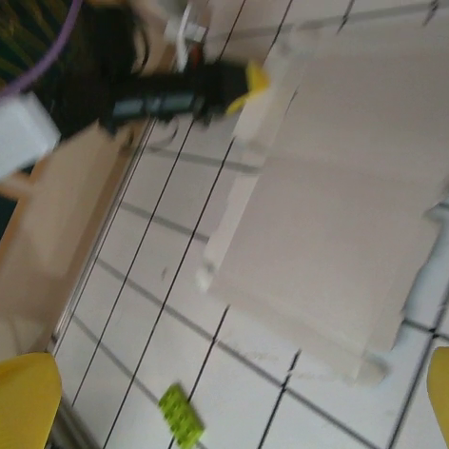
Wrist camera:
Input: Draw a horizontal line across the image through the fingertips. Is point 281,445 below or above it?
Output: Below
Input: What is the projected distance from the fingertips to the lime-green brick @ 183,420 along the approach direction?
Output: 19.7 centimeters
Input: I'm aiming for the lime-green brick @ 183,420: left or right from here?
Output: Left
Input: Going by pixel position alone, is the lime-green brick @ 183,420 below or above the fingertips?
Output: Below
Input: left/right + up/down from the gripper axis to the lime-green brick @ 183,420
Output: Left by 5.5 centimeters, down by 28.2 centimeters
